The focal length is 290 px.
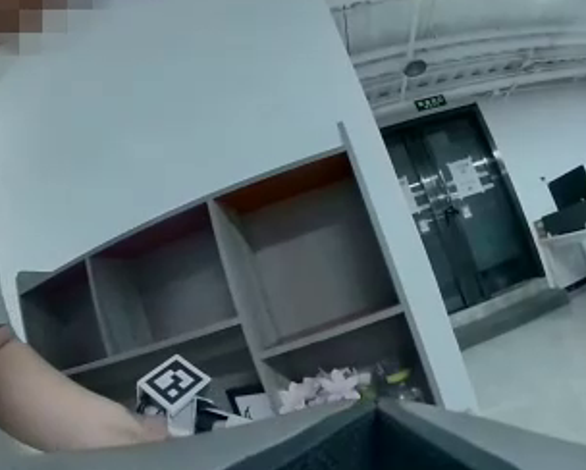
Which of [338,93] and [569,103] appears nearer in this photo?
[338,93]

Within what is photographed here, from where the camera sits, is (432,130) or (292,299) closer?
(292,299)

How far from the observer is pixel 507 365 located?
5.519ft

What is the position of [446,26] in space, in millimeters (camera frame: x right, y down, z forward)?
(1224, -1905, 2026)

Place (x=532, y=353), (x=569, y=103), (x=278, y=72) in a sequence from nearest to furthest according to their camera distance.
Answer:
(x=278, y=72), (x=532, y=353), (x=569, y=103)

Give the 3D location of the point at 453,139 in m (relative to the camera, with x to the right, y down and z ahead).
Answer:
(1.906, -1.219, 3.097)

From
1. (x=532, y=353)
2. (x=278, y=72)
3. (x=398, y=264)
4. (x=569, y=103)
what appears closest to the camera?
(x=398, y=264)

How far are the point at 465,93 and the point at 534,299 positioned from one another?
2593 millimetres

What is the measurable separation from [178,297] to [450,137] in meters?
3.525

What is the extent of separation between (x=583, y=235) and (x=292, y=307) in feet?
9.764

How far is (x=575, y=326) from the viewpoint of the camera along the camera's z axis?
1.641 m

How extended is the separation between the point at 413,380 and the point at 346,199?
378 mm

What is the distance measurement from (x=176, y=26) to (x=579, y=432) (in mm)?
2235

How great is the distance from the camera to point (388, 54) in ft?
7.351

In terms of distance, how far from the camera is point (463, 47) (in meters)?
2.188

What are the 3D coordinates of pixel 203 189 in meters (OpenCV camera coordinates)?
(-0.204, -0.101, 0.674)

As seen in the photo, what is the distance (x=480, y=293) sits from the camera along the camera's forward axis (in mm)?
2788

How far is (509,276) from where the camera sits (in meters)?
2.707

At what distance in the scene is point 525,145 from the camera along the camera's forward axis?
272.8 centimetres

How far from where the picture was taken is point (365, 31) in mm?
2063

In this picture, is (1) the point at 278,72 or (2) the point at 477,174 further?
(2) the point at 477,174

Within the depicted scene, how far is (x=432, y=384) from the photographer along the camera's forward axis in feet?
1.311

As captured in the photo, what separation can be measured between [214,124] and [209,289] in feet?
1.247
